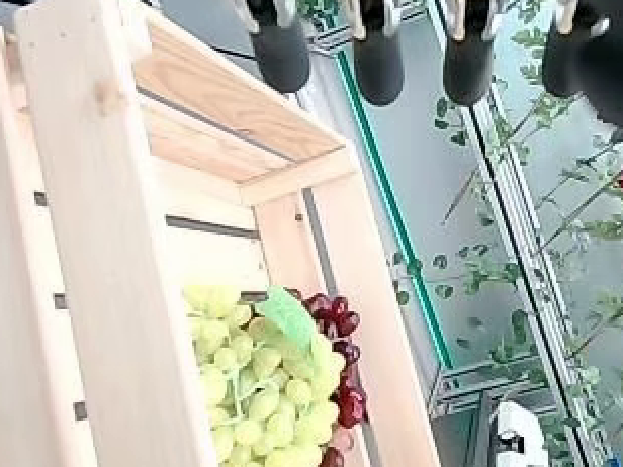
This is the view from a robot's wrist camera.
Point 263,162 sits deeper in the scene than point 140,284, by 31.0 cm.
In the comparison between point 361,255 and point 122,182, the closer to the camera is point 122,182.
From the viewpoint of this photo, point 5,219 is 28.5 cm away.
The camera sees point 308,227 at a depth of 57.3 cm.
The camera is separated from point 213,170 by 54.2 cm.
